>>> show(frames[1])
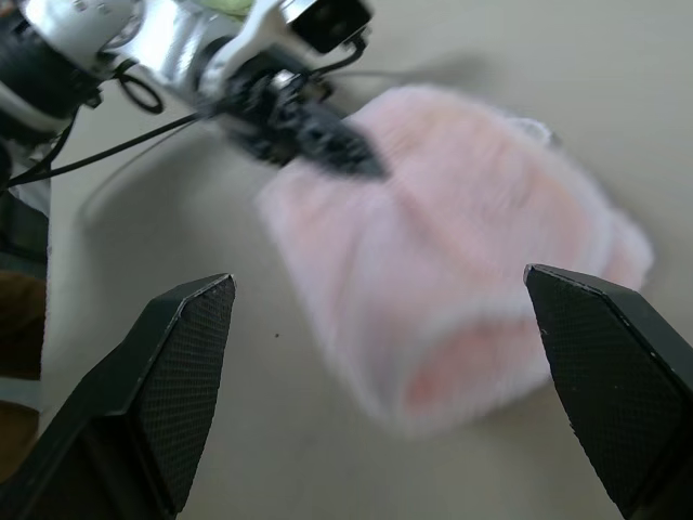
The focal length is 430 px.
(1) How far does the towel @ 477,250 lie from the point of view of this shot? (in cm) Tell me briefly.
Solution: Somewhere near 16.5 centimetres.
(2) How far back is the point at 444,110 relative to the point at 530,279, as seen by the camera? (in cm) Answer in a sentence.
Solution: I'd say 12.2 centimetres.
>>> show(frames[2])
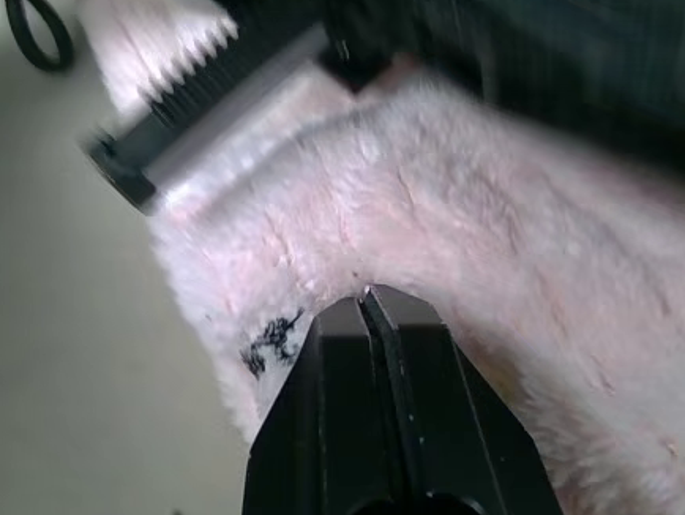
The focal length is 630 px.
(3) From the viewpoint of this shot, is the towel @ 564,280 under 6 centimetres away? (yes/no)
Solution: No
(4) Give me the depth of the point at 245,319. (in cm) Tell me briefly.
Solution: Roughly 10.5 centimetres from the viewpoint.
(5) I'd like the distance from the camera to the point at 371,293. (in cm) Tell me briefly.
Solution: Somewhere near 9.0 centimetres.
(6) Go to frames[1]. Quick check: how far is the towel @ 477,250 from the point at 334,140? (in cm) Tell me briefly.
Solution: Approximately 9.4 centimetres.
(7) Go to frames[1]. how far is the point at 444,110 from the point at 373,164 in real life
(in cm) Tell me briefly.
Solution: About 5.0 centimetres, straight-line.
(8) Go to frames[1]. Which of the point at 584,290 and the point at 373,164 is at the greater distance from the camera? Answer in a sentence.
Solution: My answer is the point at 373,164.
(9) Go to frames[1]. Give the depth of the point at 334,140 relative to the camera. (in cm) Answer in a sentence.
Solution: It's about 21.5 centimetres away.
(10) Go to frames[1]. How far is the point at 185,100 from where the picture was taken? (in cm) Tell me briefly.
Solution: 27.4 centimetres from the camera.
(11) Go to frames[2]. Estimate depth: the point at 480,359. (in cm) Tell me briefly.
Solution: 8.9 centimetres from the camera.
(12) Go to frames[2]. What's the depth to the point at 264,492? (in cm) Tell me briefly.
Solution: Depth: 6.1 centimetres.
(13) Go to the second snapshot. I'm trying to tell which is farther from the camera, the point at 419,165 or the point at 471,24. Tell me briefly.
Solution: The point at 419,165, by depth.
